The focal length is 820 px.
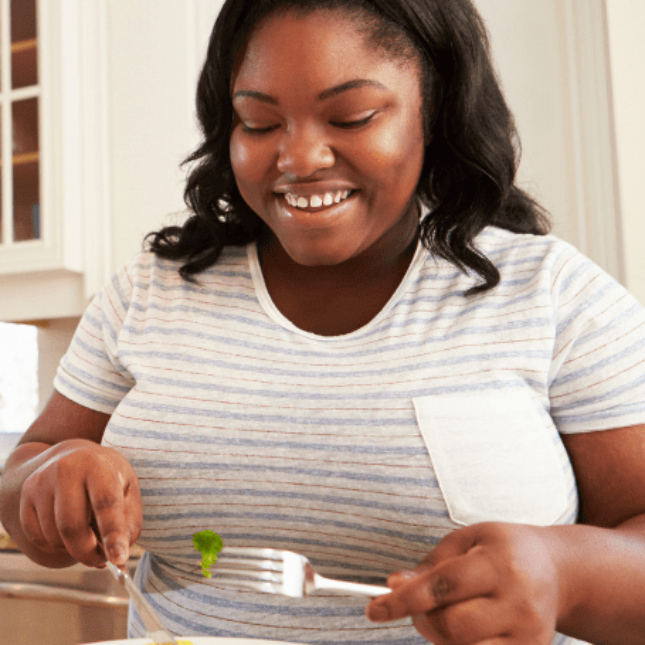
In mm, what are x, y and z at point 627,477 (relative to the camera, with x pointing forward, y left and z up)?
(794, -290, -147)

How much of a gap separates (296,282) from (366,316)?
102mm

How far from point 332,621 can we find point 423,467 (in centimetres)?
19

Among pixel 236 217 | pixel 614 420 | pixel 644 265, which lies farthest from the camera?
pixel 644 265

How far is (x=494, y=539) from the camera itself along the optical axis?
54 centimetres

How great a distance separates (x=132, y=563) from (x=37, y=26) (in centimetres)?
162

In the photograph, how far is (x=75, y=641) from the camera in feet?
6.18

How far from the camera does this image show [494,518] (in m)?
0.81

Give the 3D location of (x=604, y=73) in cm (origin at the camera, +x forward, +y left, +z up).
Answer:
(189, -63, 56)

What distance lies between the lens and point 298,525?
850mm

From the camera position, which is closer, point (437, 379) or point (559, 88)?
point (437, 379)

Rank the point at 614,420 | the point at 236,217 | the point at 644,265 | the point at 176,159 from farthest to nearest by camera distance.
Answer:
1. the point at 176,159
2. the point at 644,265
3. the point at 236,217
4. the point at 614,420

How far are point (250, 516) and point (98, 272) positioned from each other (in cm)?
171

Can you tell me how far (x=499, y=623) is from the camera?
1.74 feet

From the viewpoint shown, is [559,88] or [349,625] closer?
[349,625]

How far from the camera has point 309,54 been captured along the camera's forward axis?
0.81m

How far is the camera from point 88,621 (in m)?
1.86

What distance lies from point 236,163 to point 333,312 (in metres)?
0.20

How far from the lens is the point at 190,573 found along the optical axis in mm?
896

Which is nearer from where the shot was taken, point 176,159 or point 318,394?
point 318,394

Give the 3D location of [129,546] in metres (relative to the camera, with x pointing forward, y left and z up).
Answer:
(0.68, 0.16, -0.19)

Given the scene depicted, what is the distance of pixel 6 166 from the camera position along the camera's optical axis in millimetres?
2470

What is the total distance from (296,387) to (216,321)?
0.47ft
